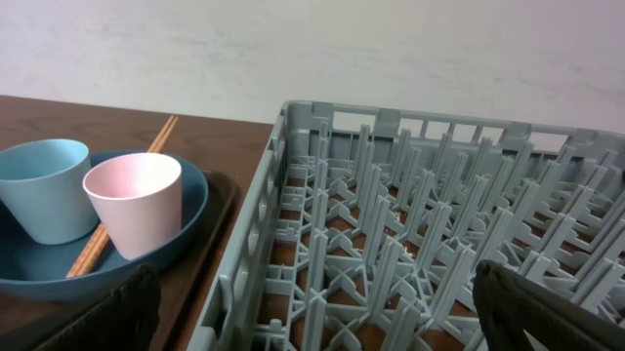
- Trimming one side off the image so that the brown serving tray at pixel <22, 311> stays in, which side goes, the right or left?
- right
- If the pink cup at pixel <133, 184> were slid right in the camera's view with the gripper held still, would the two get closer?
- yes
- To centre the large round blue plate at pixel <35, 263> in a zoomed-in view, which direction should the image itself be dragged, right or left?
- right
